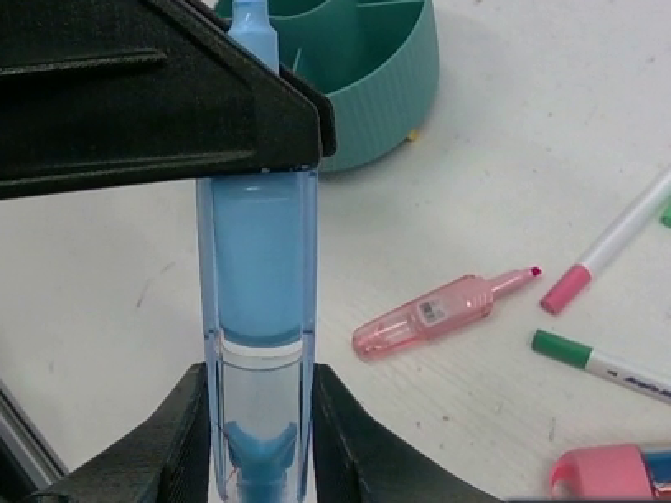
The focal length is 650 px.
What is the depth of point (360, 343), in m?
0.396
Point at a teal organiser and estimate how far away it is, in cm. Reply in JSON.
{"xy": [396, 43], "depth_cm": 40.9}
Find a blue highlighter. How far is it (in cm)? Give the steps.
Pixel: (256, 266)
Endpoints: (205, 344), (312, 344)
Size in the image = 312 - 205 = 107 px
Physical size ≈ 2.2 cm
Depth = focal length × physical size / size in the image = 650 × 2.2 / 107 = 13.4 cm
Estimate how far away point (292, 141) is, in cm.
12.5
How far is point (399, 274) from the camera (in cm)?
41.5
